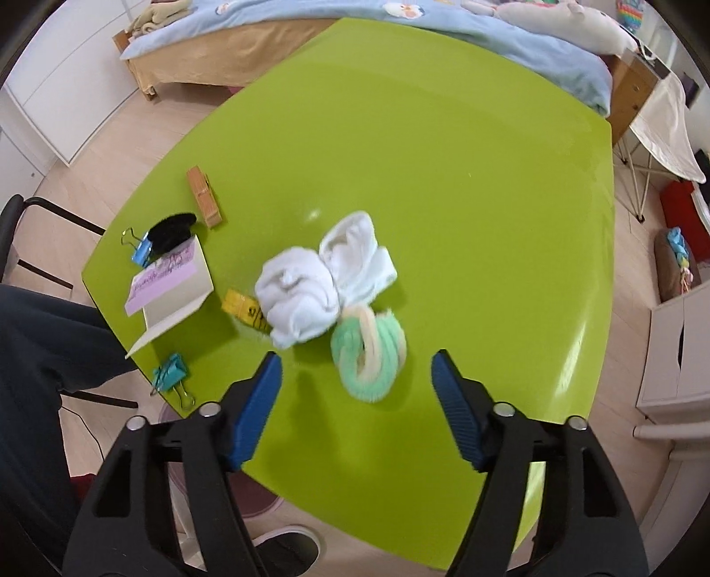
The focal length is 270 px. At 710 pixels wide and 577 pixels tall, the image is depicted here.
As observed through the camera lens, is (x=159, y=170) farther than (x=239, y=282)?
Yes

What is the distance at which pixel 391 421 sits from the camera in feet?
0.43

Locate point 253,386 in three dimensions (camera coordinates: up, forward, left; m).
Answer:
(-0.034, 0.084, 0.034)

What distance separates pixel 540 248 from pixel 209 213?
0.767ft

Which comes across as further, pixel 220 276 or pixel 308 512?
pixel 220 276

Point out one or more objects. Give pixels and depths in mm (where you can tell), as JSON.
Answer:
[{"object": "crumpled white cloth wad", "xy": [320, 284], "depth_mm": 116}, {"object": "green-and-cream fuzzy ring", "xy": [371, 355]}, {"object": "yellow tape strip", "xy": [244, 306], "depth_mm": 134}]

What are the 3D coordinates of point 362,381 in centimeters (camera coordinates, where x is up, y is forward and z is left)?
(-3.9, 10.9, -0.3)

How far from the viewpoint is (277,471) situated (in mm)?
122

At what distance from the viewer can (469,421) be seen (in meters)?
0.07

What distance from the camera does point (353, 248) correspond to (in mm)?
118

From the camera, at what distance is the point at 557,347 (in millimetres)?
142

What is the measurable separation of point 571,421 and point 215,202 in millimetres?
223

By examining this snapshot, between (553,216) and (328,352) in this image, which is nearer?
(328,352)

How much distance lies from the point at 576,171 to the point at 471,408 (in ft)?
0.89

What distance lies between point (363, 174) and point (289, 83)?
0.17 m

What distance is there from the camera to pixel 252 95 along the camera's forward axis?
0.23m

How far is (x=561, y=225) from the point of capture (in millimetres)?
170

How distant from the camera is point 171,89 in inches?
37.02
